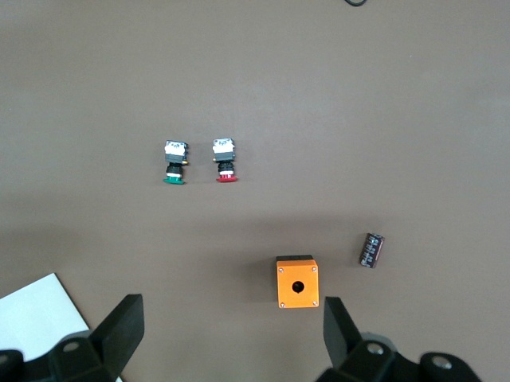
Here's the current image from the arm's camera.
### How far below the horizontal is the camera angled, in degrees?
84

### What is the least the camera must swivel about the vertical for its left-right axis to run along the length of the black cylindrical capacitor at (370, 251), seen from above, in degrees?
70

